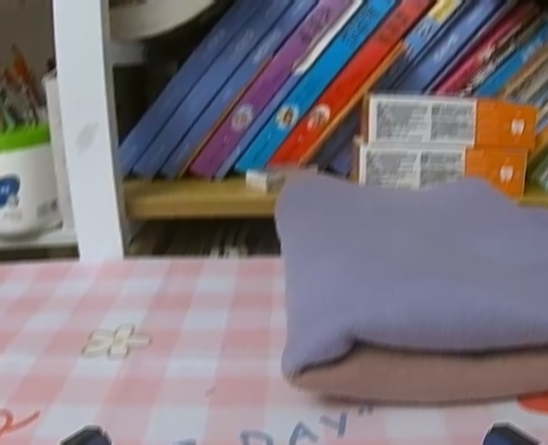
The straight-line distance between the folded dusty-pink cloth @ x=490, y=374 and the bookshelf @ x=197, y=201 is 28.3 cm.
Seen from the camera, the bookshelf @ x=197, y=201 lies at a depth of 45.4 cm.
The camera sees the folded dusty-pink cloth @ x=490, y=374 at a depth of 23.4 cm.
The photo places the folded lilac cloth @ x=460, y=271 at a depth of 25.4 cm.
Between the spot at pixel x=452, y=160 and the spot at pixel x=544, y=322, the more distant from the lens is the spot at pixel x=452, y=160.
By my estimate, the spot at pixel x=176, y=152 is 51.1 cm from the camera.
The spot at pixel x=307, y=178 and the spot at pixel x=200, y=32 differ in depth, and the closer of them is the spot at pixel x=307, y=178.
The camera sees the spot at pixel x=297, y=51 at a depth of 48.5 cm.
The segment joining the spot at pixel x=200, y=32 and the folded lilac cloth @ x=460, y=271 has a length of 35.1 cm.
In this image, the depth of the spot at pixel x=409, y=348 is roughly 23.0 cm.
